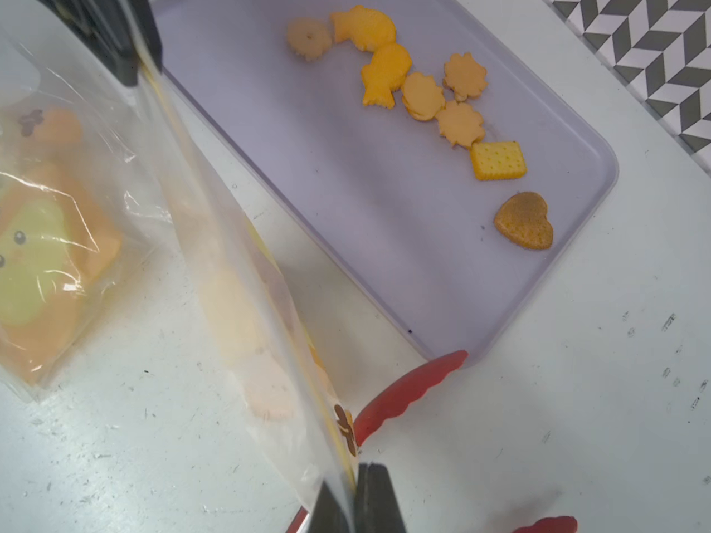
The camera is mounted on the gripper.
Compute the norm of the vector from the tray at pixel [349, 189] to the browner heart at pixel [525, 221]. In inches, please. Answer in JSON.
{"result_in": 5.9}
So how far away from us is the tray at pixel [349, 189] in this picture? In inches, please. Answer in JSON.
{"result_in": 12.3}
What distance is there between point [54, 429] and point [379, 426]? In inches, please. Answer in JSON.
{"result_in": 8.1}
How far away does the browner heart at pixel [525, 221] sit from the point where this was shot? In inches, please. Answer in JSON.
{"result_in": 13.0}
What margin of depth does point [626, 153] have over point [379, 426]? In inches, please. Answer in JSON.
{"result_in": 5.5}
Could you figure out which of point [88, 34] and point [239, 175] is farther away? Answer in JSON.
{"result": "point [239, 175]"}
